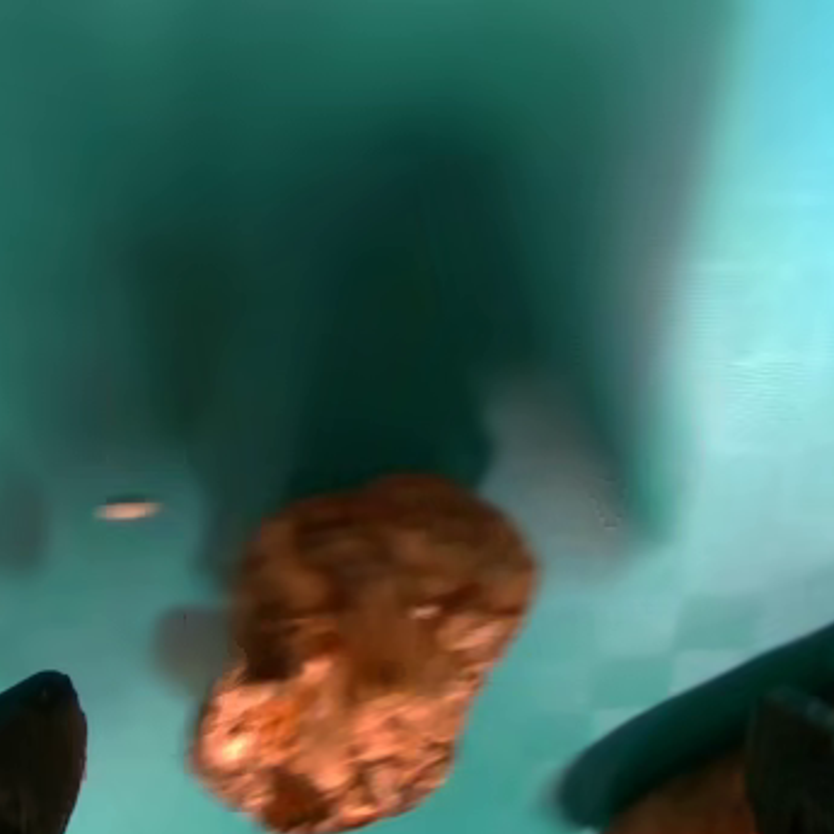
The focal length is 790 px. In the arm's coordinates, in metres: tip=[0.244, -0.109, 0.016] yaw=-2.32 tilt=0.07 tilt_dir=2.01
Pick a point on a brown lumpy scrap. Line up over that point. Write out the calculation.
Brown lumpy scrap: pixel (385, 578)
Spot straight below the gripper: (411, 708)
Error right in the image ≈ -0.004 m
Error up in the image ≈ 0.016 m
Image right, in the arm's axes = (cos(yaw), sin(yaw)) = (cos(-2.32), sin(-2.32)) = (-0.681, -0.732)
Image up, in the arm's axes = (-sin(yaw), cos(yaw)) = (0.732, -0.681)
Move = error right * image right + error up * image up = -0.004 * (-0.681, -0.732) + 0.016 * (0.732, -0.681) = (0.014, -0.008) m
Goal = tip + move = (0.244, -0.109) + (0.014, -0.008) = (0.258, -0.117) m
Length of the move = sqrt(0.014^2 + (-0.008)^2) = 0.016 m
Lined up before the move (within 0.02 m)? 0.016 < 0.02, so yes
